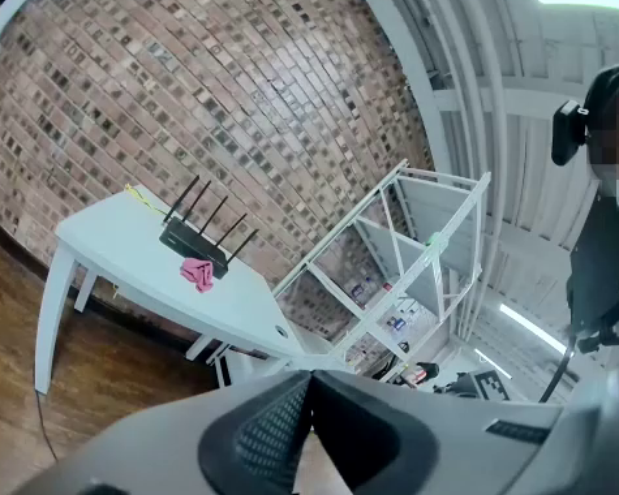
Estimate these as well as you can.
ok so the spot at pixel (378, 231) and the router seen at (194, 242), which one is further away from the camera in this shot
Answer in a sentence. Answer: Between the router seen at (194, 242) and the spot at pixel (378, 231), the one that lies farther from the camera is the spot at pixel (378, 231).
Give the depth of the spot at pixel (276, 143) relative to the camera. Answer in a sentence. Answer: In camera coordinates, the spot at pixel (276, 143) has a depth of 94.9 cm.
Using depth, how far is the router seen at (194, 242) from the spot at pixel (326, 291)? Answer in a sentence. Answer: The direct distance between the router seen at (194, 242) and the spot at pixel (326, 291) works out to 110.4 cm.
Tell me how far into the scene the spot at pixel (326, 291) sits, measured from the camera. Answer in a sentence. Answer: The spot at pixel (326, 291) lies at roughly 152.2 cm from the camera.
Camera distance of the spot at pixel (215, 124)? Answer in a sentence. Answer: The distance from the camera to the spot at pixel (215, 124) is 78.8 cm.
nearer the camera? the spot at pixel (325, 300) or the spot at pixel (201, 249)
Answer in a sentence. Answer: The spot at pixel (325, 300) and the spot at pixel (201, 249) differ in depth, and the closer of them is the spot at pixel (201, 249).
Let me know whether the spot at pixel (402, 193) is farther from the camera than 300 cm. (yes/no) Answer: no
